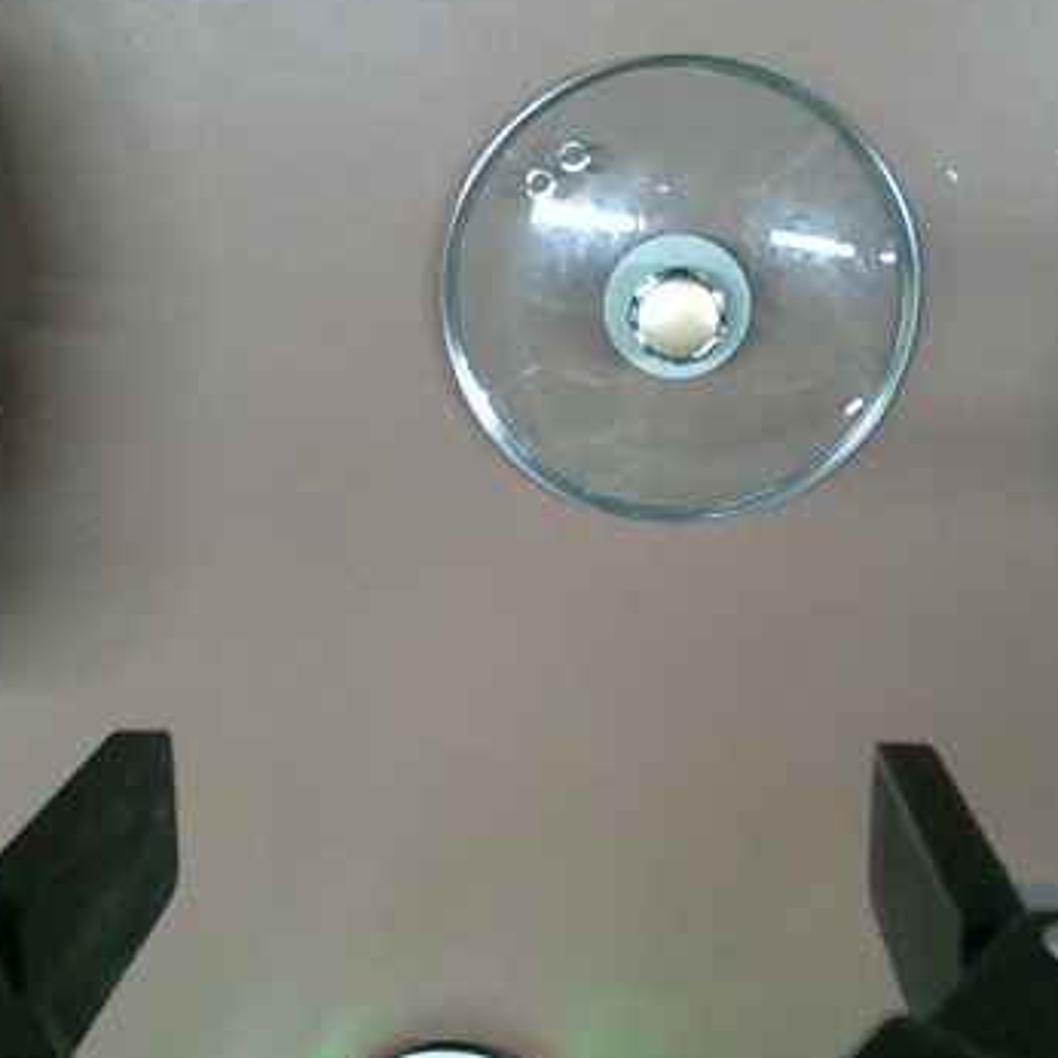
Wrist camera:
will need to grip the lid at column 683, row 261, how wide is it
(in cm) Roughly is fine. 24cm.
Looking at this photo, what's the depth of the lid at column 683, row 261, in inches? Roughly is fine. 22in.
